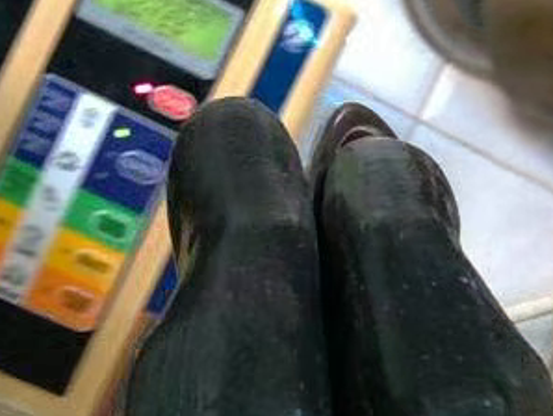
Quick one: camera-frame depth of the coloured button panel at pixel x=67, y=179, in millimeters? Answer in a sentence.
In camera coordinates, the coloured button panel at pixel x=67, y=179 has a depth of 339 millimeters.

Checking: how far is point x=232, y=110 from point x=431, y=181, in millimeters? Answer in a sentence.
A string stretched from point x=232, y=110 to point x=431, y=181 would measure 29 millimeters.

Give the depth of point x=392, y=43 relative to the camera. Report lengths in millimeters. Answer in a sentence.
The estimated depth of point x=392, y=43 from the camera is 538 millimeters.

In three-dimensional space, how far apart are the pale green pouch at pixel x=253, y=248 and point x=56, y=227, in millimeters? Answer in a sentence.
I can't answer that: there isn't a pale green pouch in the photo.

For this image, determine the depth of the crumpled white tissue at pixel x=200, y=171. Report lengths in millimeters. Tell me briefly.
I can't spot any crumpled white tissue.

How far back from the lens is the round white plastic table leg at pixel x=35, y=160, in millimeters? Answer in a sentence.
This photo doesn't show any round white plastic table leg.

